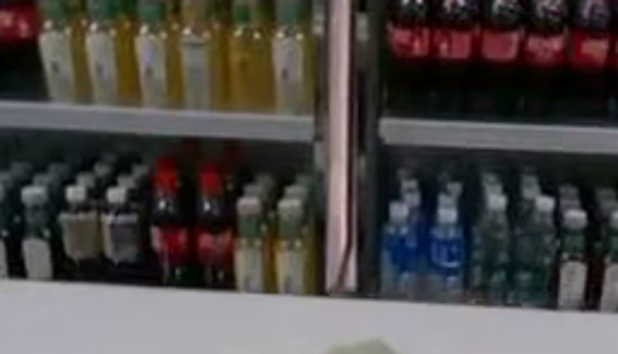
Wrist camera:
What's the distance from my viewpoint to pixel (537, 263) in m? Roughly is fine. Just the number.

1.3

how far is it pixel (145, 114) to pixel (42, 208)
Use m. Roughly is fine. Just the number.

0.3

Please give distance of pixel (407, 280) from pixel (537, 263). Use m. Roughly is fine. Just the number.

0.2

What's the depth to pixel (407, 280) in m? Roughly is fine. Just the number.

1.3

Checking: how far is pixel (155, 13) from pixel (37, 6) in m? Roughly is fine. Just the number.

0.2

I need to know if pixel (145, 114) is closer than 3 m to the camera.

yep

how far away is pixel (61, 95) from the camera in this shot
Use m. Roughly is fine. Just the number.

1.4

Tell me how far into the scene pixel (42, 208) sits, measured from the camera. Use m. Roughly is fine. Just the number.

1.4

